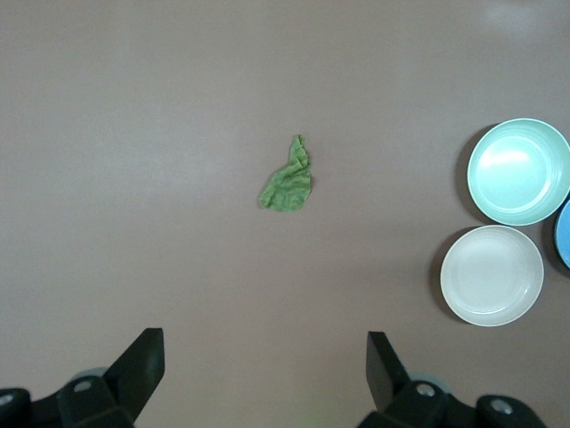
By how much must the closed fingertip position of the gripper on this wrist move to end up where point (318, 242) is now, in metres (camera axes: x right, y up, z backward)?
(0.070, 0.015, -0.508)

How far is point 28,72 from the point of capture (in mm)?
642

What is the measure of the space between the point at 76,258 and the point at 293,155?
471 millimetres

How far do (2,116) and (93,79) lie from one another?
7.37 inches

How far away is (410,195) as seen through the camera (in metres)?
0.665

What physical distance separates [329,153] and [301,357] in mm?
407

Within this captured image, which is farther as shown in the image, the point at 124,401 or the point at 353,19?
the point at 353,19

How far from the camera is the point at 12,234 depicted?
669 mm

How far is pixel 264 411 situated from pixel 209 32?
0.750 metres

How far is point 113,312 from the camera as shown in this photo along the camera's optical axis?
68.4 cm

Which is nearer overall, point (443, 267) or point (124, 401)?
point (124, 401)

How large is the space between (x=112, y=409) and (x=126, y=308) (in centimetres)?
66.9

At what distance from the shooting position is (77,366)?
69.4 cm

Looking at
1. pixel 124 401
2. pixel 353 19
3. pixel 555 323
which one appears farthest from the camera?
pixel 555 323

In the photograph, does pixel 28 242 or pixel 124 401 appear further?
pixel 28 242

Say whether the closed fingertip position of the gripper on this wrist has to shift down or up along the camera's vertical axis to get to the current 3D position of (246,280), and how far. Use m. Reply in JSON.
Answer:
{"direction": "down", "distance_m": 0.061}

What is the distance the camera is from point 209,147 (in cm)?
65.6

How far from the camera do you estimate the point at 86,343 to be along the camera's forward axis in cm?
69.0

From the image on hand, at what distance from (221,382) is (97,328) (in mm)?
271

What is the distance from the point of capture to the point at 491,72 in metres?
0.645

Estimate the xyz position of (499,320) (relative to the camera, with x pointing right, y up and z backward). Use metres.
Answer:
(0.414, -0.201, -0.670)

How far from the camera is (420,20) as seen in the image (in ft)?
2.090

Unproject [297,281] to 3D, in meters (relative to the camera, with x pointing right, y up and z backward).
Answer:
(0.020, -0.125, -0.680)

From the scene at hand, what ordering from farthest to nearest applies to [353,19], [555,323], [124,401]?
1. [555,323]
2. [353,19]
3. [124,401]

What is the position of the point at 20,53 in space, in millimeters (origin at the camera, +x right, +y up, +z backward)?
(-499, 305, -639)

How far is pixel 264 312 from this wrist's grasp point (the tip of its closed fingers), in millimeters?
537

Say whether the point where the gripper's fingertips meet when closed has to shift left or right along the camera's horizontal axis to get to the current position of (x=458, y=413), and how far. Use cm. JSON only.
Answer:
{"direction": "right", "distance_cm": 6.1}
